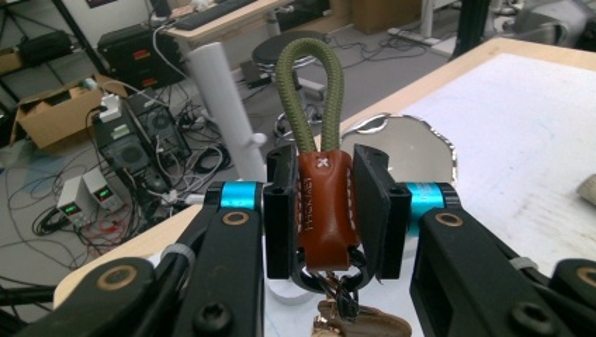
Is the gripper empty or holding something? The gripper is closed around something and holding it.
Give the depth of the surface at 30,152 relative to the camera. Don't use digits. Two hundred twenty-five centimetres.
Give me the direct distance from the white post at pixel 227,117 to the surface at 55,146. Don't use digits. Two hundred sixty-nine centimetres.
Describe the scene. A black gripper holds a brown leather key fob with a green cord loop above a table with a white surface. A round, shiny object sits on the table behind it. In the background are a cluttered floor with cables and equipment, a cardboard box and a stool.
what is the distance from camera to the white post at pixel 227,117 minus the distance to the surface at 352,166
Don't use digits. Nine centimetres.
